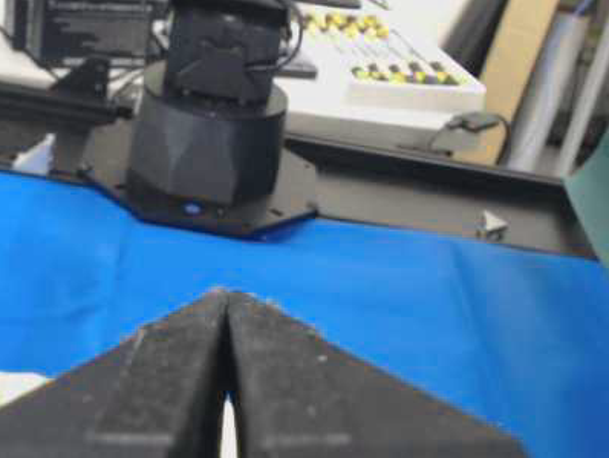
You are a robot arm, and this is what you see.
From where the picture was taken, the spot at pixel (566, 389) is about 0.65 m away.
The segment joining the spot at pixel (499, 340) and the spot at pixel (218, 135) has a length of 0.25 m.
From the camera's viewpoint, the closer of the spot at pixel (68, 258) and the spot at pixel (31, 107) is the spot at pixel (68, 258).
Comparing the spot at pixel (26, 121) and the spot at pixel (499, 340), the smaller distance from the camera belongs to the spot at pixel (499, 340).
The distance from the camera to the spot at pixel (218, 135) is 0.73 m.
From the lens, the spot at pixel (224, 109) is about 0.72 m away.
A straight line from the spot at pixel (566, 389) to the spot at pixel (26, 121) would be 0.54 m long.
